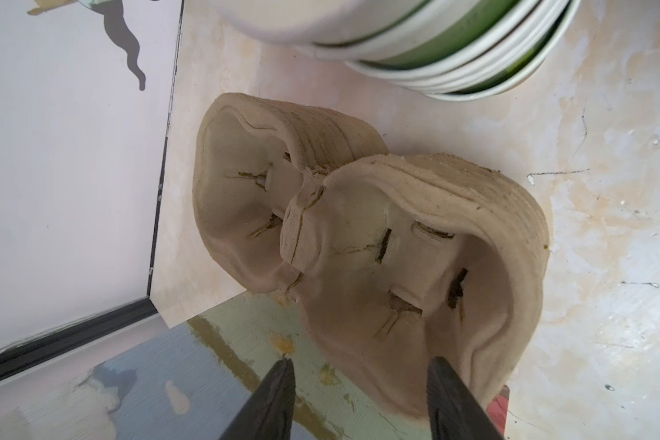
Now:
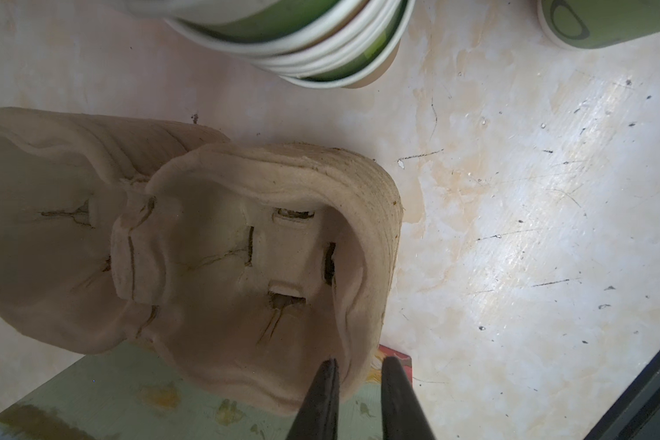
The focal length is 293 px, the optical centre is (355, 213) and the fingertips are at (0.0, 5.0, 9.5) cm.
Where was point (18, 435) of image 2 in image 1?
[198, 338]
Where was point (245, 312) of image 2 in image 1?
[367, 303]
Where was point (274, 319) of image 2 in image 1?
[391, 319]
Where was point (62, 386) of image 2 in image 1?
[223, 312]
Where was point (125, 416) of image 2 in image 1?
[258, 349]
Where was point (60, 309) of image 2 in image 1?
[237, 249]
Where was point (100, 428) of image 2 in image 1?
[242, 352]
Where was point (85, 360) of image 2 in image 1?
[238, 297]
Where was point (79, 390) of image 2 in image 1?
[232, 319]
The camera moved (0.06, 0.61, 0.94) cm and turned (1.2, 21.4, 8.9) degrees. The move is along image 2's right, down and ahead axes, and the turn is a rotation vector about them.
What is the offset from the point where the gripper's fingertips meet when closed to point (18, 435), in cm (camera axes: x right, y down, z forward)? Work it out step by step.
In image 1: (198, 338)
Lens distortion: small
Corrected for the turn = (198, 338) rotated by (-1.2, -21.4, -8.9) degrees = (42, 431)
Shift in x = 42 − 18 = 24 px
Pixels from centre = 42 − 355 = -313 px
Depth = (focal length × move right − pixels from centre × move ahead) / shift = (293 × 0.06 − (-313) × 0.94) / 24 = (17.58 − (-294.22)) / 24 = 311.8 / 24 = 13.0 cm
Right of the camera ≈ -15.0 cm
Down from the camera ≈ 9.3 cm
From the fingertips = (right, down, depth) − fingertips = (-15.0, 9.3, 13.0) − (0.0, 5.0, 9.5) = (-15.0, 4.3, 3.5) cm
Between the fingers? no
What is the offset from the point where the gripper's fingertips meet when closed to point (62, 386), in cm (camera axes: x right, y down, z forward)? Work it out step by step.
In image 1: (223, 312)
Lens distortion: small
Corrected for the turn = (223, 312) rotated by (-1.2, -21.4, -8.9) degrees = (79, 384)
Shift in x = 79 − 62 = 17 px
Pixels from centre = 79 − 355 = -276 px
Depth = (focal length × move right − pixels from centre × move ahead) / shift = (293 × 0.06 − (-276) × 0.94) / 17 = (17.58 − (-259.44)) / 17 = 277.02 / 17 = 16.3 cm
Right of the camera ≈ -16.4 cm
Down from the camera ≈ 9.1 cm
From the fingertips = (right, down, depth) − fingertips = (-16.4, 9.1, 16.3) − (0.0, 5.0, 9.5) = (-16.4, 4.1, 6.8) cm
Between the fingers? no
